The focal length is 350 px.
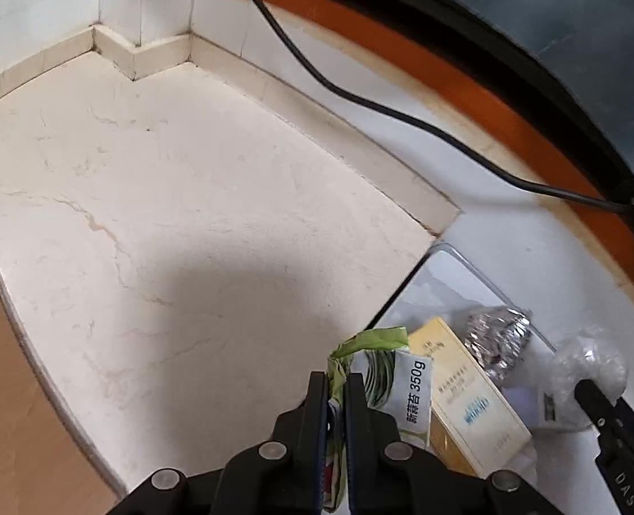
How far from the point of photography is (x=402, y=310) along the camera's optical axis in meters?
0.276

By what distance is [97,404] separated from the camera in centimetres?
17.6

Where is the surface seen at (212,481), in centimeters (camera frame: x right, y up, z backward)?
(-2.6, -5.1, -6.8)

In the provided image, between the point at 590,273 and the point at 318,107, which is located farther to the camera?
the point at 318,107

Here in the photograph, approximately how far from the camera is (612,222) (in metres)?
0.203

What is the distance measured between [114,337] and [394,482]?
206mm

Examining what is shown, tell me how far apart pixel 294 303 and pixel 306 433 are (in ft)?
0.546

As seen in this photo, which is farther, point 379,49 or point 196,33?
point 196,33

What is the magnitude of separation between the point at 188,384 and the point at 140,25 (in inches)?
17.36

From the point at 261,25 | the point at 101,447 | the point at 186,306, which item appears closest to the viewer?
the point at 101,447

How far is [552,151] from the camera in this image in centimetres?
21.8

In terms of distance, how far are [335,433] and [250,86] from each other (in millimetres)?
394

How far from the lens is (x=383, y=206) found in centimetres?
33.6

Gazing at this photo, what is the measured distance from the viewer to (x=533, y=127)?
21.9 cm

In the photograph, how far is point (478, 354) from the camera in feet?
0.802

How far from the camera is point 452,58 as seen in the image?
0.766ft

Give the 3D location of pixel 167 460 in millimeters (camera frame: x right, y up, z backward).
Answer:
(-92, -117, -170)

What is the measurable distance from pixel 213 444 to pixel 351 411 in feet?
0.442

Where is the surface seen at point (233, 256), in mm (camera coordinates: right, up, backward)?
(-62, 1, -258)

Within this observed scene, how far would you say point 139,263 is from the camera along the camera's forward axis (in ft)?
0.778

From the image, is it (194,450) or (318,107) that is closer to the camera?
(194,450)

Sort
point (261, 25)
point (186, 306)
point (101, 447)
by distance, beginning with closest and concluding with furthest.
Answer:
point (101, 447)
point (186, 306)
point (261, 25)

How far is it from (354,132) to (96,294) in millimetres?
269
